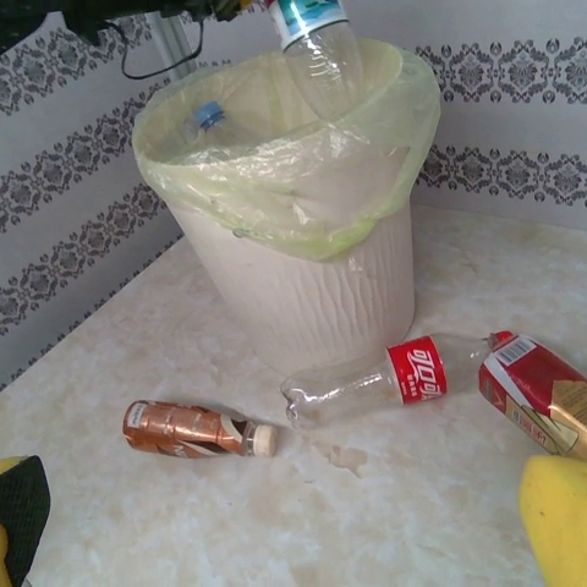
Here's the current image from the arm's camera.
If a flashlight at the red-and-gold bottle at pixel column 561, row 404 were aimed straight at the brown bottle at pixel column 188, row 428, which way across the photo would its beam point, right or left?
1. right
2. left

2

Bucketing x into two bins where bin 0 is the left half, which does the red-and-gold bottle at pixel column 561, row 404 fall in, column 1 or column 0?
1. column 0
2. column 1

2

